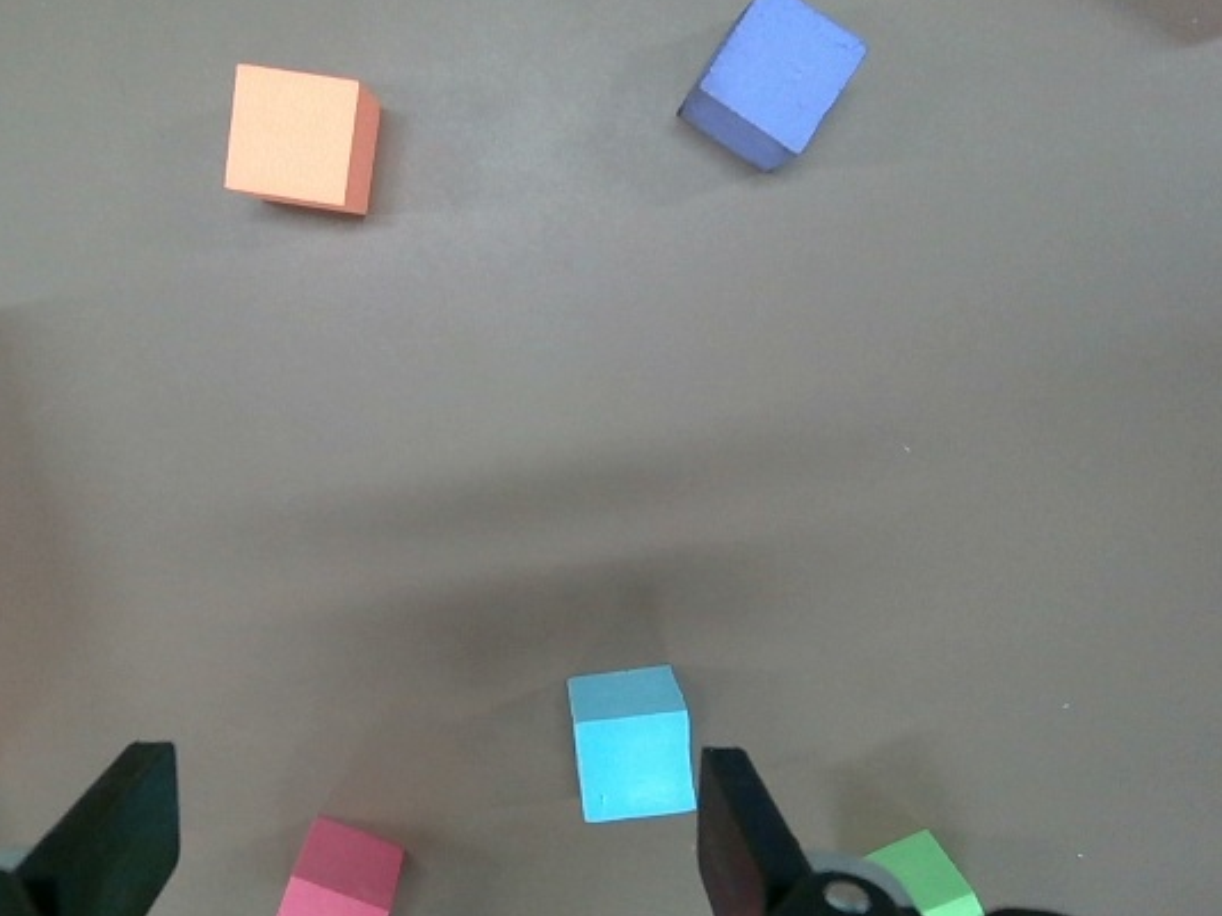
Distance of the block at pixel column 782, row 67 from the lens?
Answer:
41.8 cm
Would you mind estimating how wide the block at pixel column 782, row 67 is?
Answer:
5.9 cm
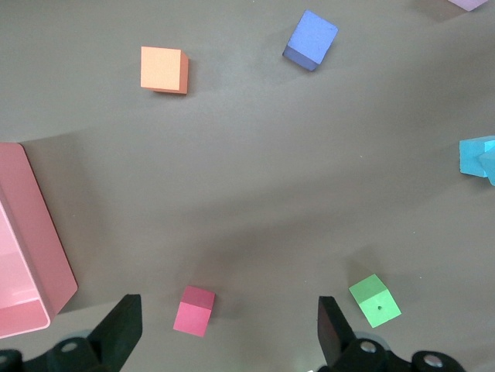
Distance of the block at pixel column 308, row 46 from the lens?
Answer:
45.6 cm
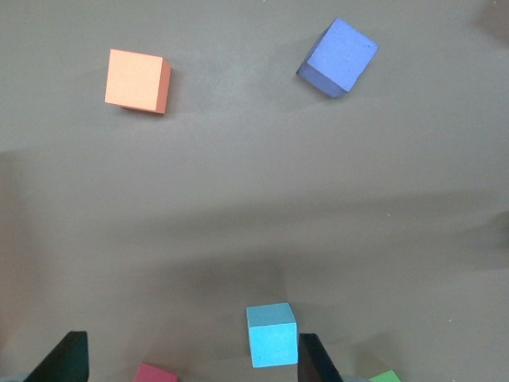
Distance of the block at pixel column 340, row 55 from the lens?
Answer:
39.8 cm
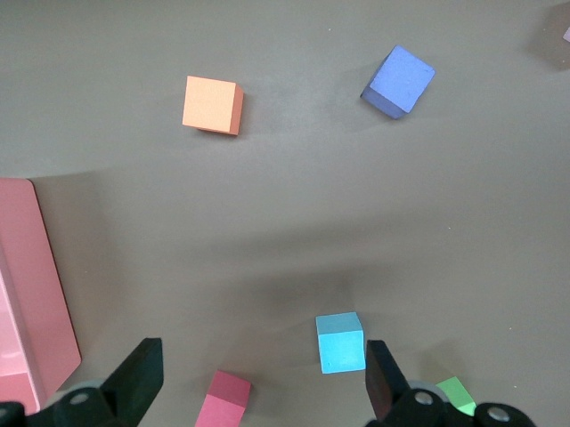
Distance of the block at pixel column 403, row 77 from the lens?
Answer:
41.4 cm
